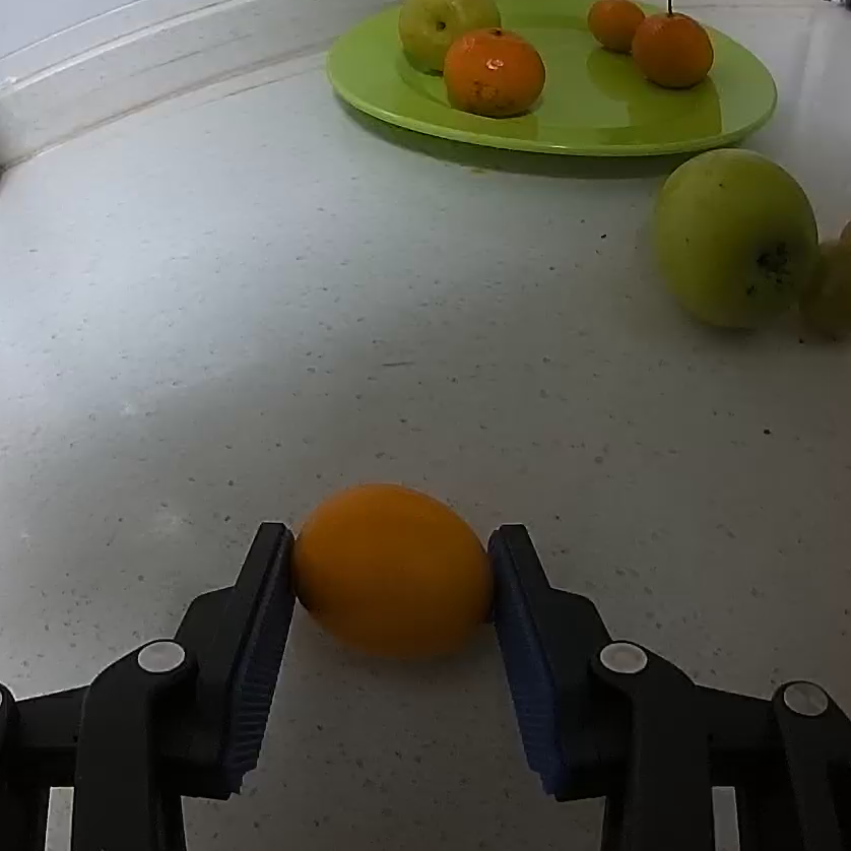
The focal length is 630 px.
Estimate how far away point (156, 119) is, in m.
0.308
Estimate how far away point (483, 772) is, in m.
0.103
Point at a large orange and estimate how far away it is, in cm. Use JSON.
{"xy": [389, 566], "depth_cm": 10.2}
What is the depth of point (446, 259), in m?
0.198
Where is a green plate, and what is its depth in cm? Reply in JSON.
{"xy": [598, 108], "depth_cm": 24.9}
